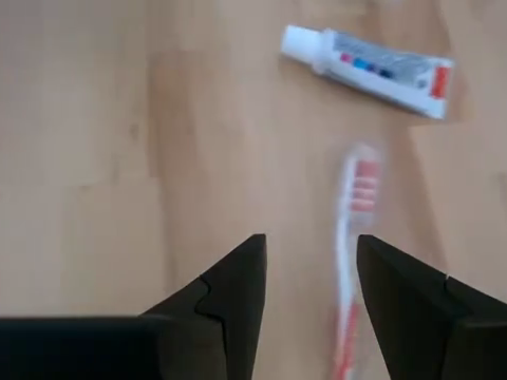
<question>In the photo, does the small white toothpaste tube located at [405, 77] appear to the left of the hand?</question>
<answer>No.</answer>
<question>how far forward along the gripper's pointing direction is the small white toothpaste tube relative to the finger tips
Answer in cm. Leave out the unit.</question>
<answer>10.5</answer>
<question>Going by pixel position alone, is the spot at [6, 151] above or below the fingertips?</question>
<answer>Above.</answer>
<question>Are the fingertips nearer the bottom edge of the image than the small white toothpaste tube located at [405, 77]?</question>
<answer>Yes.</answer>
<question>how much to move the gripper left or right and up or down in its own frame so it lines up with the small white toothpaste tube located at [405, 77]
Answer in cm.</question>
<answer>right 5.8 / up 5.1</answer>
